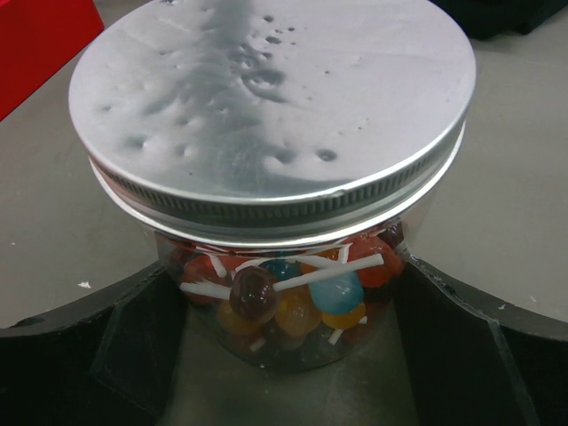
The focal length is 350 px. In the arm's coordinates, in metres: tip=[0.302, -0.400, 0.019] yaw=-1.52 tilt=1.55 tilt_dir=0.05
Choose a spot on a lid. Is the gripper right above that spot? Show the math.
Lid: pixel (255, 123)
Going straight down, the gripper lands at: (290, 258)
Offset right in the picture: about 0.002 m
Offset up in the picture: about -0.029 m (measured parallel to the ground, though from here the point appears above the landing spot)
Picture right, in the arm's axes = (cos(yaw), sin(yaw)) = (cos(-1.52), sin(-1.52)) = (0.051, -0.999)
Picture up, in the arm's axes = (-sin(yaw), cos(yaw)) = (0.999, 0.051)
Move = offset right * picture right + offset up * picture up = 0.002 * (0.051, -0.999) + (-0.029) * (0.999, 0.051) = (-0.029, -0.003) m
New position = tip + move = (0.302, -0.400) + (-0.029, -0.003) = (0.273, -0.403) m
Distance to move = sqrt((-0.029)^2 + (-0.003)^2) = 0.029 m
Lined up (within 0.02 m)? 0.029 >= 0.02, so no
